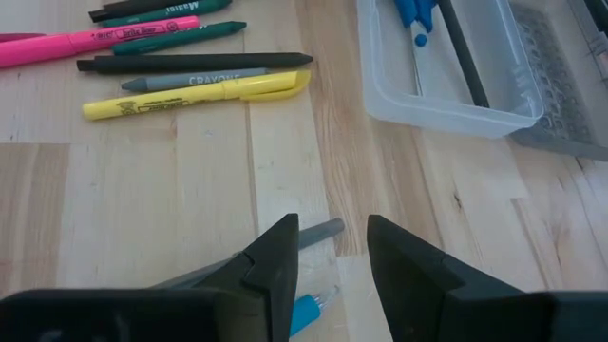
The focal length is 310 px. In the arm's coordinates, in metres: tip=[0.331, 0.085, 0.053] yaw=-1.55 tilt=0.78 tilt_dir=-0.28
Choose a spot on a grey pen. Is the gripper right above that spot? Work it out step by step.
Grey pen: pixel (319, 233)
Spot straight below the gripper: (287, 252)
Error right in the image ≈ 0.018 m
Error up in the image ≈ 0.012 m
Image right, in the arm's axes = (cos(yaw), sin(yaw)) = (cos(-1.55), sin(-1.55)) = (0.021, -1.000)
Image up, in the arm's axes = (-sin(yaw), cos(yaw)) = (1.000, 0.021)
Move = error right × image right + error up × image up = 0.018 × (0.021, -1.000) + 0.012 × (1.000, 0.021) = (0.012, -0.018) m
Target = tip + move = (0.331, 0.085) + (0.012, -0.018) = (0.343, 0.067) m
Distance to move = √(0.012² + (-0.018)²) = 0.022 m
Lined up (within 0.02 m)? 0.022 ≥ 0.02, so no
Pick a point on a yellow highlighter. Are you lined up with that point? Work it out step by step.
Yellow highlighter: pixel (195, 95)
Spot straight below the gripper: (287, 252)
Error right in the image ≈ -0.060 m
Error up in the image ≈ 0.088 m
Image right, in the arm's axes = (cos(yaw), sin(yaw)) = (cos(-1.55), sin(-1.55)) = (0.021, -1.000)
Image up, in the arm's axes = (-sin(yaw), cos(yaw)) = (1.000, 0.021)
Move = error right × image right + error up × image up = -0.060 × (0.021, -1.000) + 0.088 × (1.000, 0.021) = (0.087, 0.062) m
Target = tip + move = (0.331, 0.085) + (0.087, 0.062) = (0.418, 0.147) m
Distance to move = √(0.087² + 0.062²) = 0.107 m
Lined up (within 0.02 m)? 0.107 ≥ 0.02, so no
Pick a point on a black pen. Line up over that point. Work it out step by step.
Black pen: pixel (195, 65)
Spot straight below the gripper: (287, 252)
Error right in the image ≈ -0.065 m
Error up in the image ≈ 0.114 m
Image right, in the arm's axes = (cos(yaw), sin(yaw)) = (cos(-1.55), sin(-1.55)) = (0.021, -1.000)
Image up, in the arm's axes = (-sin(yaw), cos(yaw)) = (1.000, 0.021)
Move = error right × image right + error up × image up = -0.065 × (0.021, -1.000) + 0.114 × (1.000, 0.021) = (0.113, 0.067) m
Target = tip + move = (0.331, 0.085) + (0.113, 0.067) = (0.444, 0.152) m
Distance to move = √(0.113² + 0.067²) = 0.131 m
Lined up before the move (within 0.02 m)? 0.131 ≥ 0.02, so no
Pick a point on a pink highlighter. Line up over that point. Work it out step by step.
Pink highlighter: pixel (94, 47)
Spot straight below the gripper: (287, 252)
Error right in the image ≈ -0.121 m
Error up in the image ≈ 0.112 m
Image right, in the arm's axes = (cos(yaw), sin(yaw)) = (cos(-1.55), sin(-1.55)) = (0.021, -1.000)
Image up, in the arm's axes = (-sin(yaw), cos(yaw)) = (1.000, 0.021)
Move = error right × image right + error up × image up = -0.121 × (0.021, -1.000) + 0.112 × (1.000, 0.021) = (0.109, 0.123) m
Target = tip + move = (0.331, 0.085) + (0.109, 0.123) = (0.440, 0.208) m
Distance to move = √(0.109² + 0.123²) = 0.164 m
Lined up before the move (within 0.02 m)? 0.164 ≥ 0.02, so no
